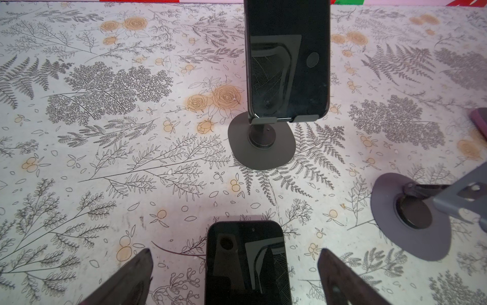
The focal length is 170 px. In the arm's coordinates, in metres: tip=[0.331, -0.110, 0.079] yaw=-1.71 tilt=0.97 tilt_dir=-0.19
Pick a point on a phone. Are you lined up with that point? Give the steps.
Phone: at (247, 275)
Where the gripper would land, going straight down: (233, 255)
Gap right in the picture: about 0.012 m
Gap up in the picture: about -0.014 m
Picture right, in the arm's axes = (cos(yaw), sin(yaw)) = (cos(-1.71), sin(-1.71)) = (-0.139, -0.990)
Picture up, in the arm's axes = (-sin(yaw), cos(yaw)) = (0.990, -0.139)
Move = gap right * picture right + gap up * picture up = 0.012 * (-0.139, -0.990) + (-0.014) * (0.990, -0.139) = (-0.016, -0.010) m
Target = tip + move = (0.331, -0.110) + (-0.016, -0.010) = (0.315, -0.120) m
Distance to move = sqrt((-0.016)^2 + (-0.010)^2) = 0.019 m
Lined up (within 0.02 m)? 0.019 < 0.02, so yes
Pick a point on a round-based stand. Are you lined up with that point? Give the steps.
Round-based stand: at (271, 150)
Where the gripper would land, going straight down: (233, 255)
Gap right in the picture: about 0.044 m
Gap up in the picture: about 0.101 m
Picture right, in the arm's axes = (cos(yaw), sin(yaw)) = (cos(-1.71), sin(-1.71)) = (-0.139, -0.990)
Picture up, in the arm's axes = (-sin(yaw), cos(yaw)) = (0.990, -0.139)
Move = gap right * picture right + gap up * picture up = 0.044 * (-0.139, -0.990) + 0.101 * (0.990, -0.139) = (0.094, -0.058) m
Target = tip + move = (0.331, -0.110) + (0.094, -0.058) = (0.425, -0.168) m
Distance to move = sqrt(0.094^2 + (-0.058)^2) = 0.110 m
Lined up (within 0.02 m)? 0.110 >= 0.02, so no
